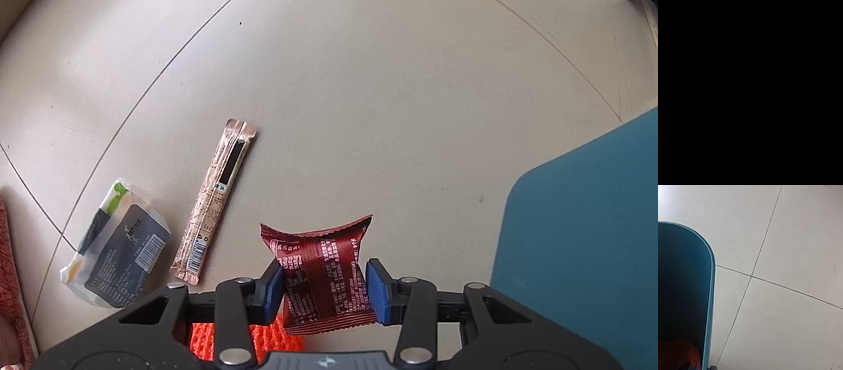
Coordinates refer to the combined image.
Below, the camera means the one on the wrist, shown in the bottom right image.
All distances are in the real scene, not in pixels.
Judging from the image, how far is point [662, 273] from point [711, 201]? 0.520 metres
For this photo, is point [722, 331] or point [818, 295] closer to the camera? point [722, 331]
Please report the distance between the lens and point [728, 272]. 0.544 metres
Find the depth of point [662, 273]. 0.235 metres
